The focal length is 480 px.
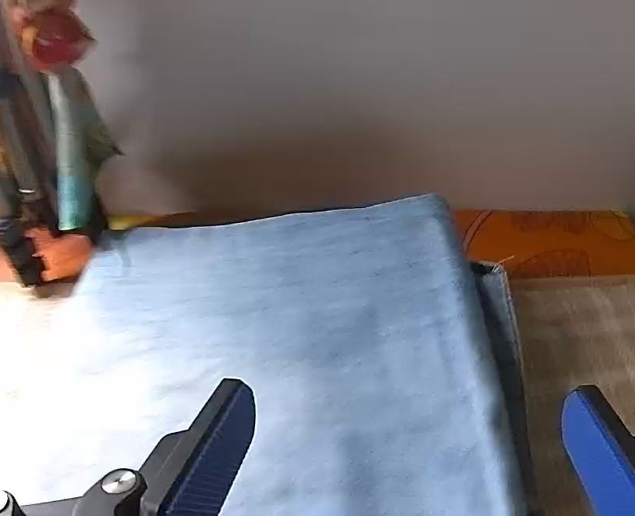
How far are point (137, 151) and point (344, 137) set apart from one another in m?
0.16

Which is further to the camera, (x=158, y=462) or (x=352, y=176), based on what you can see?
(x=352, y=176)

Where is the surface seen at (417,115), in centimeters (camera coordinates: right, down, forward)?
(6.9, -10.0, 32.6)

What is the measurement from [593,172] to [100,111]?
1.280 feet

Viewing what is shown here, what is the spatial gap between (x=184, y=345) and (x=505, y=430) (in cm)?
16.7

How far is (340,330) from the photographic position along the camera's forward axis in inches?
9.72

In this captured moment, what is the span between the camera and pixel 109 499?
0.07 metres

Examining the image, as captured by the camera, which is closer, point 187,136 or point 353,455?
point 353,455

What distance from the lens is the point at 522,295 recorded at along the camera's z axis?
309mm

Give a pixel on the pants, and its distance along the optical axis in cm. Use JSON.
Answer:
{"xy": [322, 378], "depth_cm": 23.0}

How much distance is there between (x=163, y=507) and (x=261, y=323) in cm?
18.9

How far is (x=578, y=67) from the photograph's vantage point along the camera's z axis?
0.936 ft

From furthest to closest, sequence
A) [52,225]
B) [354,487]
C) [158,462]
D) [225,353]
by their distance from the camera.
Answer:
[52,225] → [225,353] → [354,487] → [158,462]

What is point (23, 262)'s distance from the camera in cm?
32.3

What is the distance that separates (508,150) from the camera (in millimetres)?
339

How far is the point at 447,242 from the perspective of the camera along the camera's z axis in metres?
0.26

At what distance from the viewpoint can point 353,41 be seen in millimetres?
292

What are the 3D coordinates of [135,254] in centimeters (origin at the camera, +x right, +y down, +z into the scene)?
(-12.3, -0.2, 31.1)
